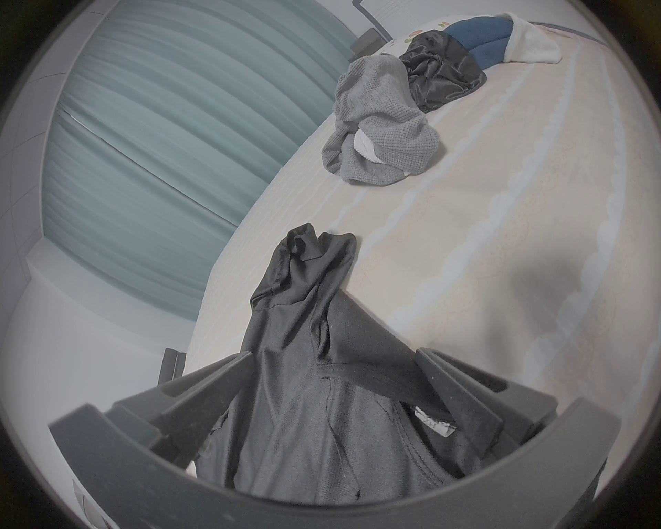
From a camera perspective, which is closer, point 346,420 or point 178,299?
point 346,420

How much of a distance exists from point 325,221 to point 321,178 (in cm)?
15.6

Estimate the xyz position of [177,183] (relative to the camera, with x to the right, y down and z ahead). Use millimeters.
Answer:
(-1144, -611, 1004)

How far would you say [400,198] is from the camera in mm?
167

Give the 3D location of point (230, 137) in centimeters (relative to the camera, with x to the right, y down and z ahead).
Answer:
(-67.2, -86.2, 94.9)

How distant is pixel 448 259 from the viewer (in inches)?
4.28

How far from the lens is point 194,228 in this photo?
4.138ft

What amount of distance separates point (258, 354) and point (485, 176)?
30.0cm

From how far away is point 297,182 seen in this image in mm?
479

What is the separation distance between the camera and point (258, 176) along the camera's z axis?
1173mm

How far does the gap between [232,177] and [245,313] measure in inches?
48.01

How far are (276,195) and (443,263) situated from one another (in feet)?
2.04

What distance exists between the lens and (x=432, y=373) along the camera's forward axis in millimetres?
72

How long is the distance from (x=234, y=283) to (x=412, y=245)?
49.3cm

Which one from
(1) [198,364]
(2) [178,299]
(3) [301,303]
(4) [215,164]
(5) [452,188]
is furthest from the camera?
(2) [178,299]

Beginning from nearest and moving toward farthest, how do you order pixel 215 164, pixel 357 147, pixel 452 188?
pixel 452 188
pixel 357 147
pixel 215 164

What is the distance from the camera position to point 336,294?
16.2 cm

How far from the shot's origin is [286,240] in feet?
0.70

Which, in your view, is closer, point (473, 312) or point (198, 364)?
point (473, 312)

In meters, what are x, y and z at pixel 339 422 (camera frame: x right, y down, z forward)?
(0.007, 0.112, 0.102)

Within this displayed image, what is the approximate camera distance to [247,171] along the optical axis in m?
1.13

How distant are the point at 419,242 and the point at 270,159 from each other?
132.6 cm

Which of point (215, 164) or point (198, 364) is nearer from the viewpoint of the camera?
point (198, 364)
